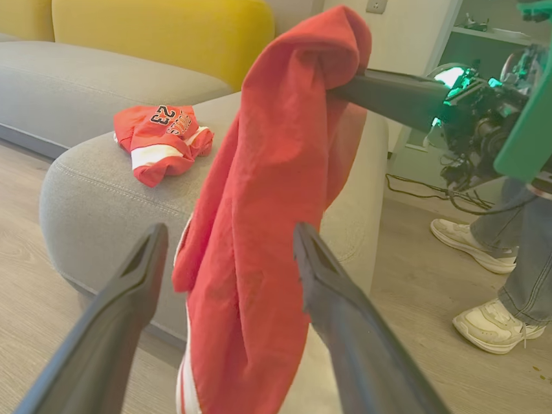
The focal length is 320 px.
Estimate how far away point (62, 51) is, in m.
1.316
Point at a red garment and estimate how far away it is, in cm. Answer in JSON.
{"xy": [159, 134], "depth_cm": 48.2}
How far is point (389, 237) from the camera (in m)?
1.086
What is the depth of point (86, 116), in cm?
100.6
